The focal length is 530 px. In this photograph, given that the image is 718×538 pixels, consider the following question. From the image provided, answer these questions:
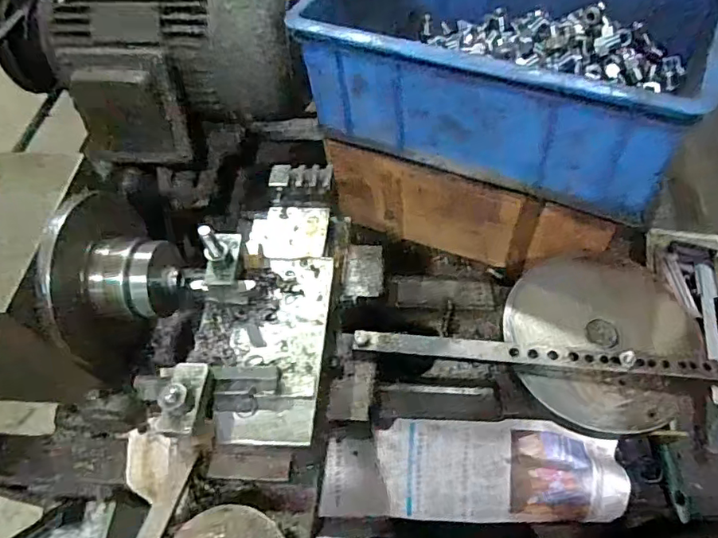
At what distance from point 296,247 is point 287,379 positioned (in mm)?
173

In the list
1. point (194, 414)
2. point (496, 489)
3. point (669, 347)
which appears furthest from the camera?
point (496, 489)

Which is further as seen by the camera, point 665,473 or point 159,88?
point 159,88

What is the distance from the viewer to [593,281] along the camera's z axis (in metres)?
0.538

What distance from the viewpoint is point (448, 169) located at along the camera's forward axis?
59.3 centimetres

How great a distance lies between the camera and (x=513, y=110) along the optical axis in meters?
0.489

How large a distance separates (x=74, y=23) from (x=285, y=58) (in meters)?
0.244

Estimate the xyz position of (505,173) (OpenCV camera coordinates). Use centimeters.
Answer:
(15.8, -10.1, 55.7)

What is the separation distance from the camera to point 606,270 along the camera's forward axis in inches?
21.30

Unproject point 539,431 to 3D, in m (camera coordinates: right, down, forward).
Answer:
(0.193, 0.173, 0.548)

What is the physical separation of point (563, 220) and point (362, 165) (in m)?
0.245

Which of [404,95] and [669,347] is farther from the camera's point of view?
[404,95]

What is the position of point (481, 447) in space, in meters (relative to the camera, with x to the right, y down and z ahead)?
(0.131, 0.187, 0.545)

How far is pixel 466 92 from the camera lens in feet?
1.638

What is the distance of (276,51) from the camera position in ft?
2.114

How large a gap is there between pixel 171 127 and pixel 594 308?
52.1cm

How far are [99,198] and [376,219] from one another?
1.135ft

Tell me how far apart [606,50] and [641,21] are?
0.088m

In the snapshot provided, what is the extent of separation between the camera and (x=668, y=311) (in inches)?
19.99

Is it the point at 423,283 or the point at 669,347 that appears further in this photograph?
the point at 423,283

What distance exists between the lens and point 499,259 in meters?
0.682

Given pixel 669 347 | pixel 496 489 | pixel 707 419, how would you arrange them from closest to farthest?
pixel 669 347 < pixel 496 489 < pixel 707 419

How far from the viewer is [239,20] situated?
0.619 m
